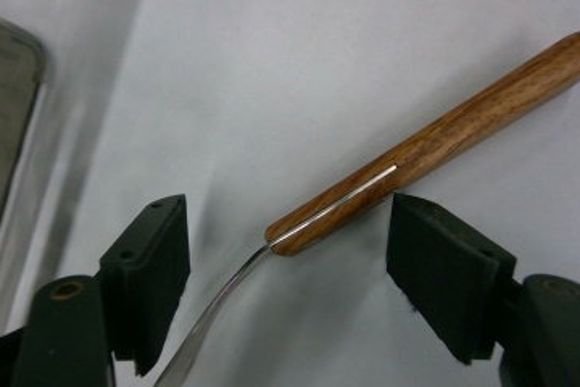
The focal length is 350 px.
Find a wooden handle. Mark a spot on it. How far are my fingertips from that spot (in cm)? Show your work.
Where the fingertips would meet: at (290, 216), depth ~ 11.4 cm
Wooden handle: at (537, 81), depth ~ 8.7 cm
Forward = object depth - fingertip depth = 8.7 - 11.4 = -2.7 cm
Right of the fingertips ~ 6.0 cm
Down from the fingertips ~ -3.6 cm
Total distance = sqrt(forward**2 + right**2 + down**2) = sqrt((-2.7)**2 + 6.0**2 + (-3.6)**2) = 7.5 cm
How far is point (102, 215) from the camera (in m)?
0.120
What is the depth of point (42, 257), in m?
0.124
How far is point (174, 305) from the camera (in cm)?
8.5
